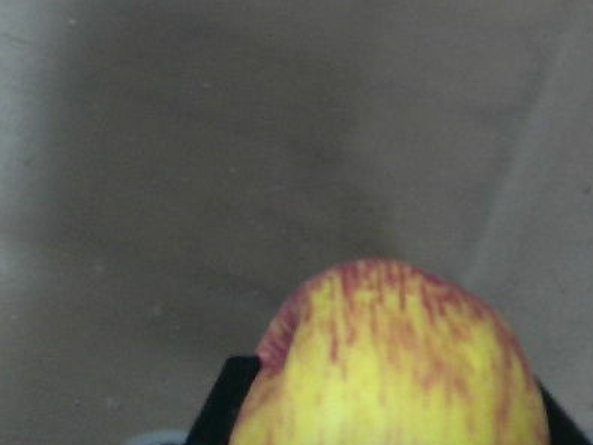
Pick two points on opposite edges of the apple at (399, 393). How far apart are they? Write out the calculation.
Real span ≈ 4.8 cm
Edge pixels: (248, 393), (539, 393)
Span in the image = 539 − 248 = 291 px
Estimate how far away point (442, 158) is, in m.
0.16
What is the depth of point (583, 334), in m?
0.17
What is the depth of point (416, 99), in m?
0.16
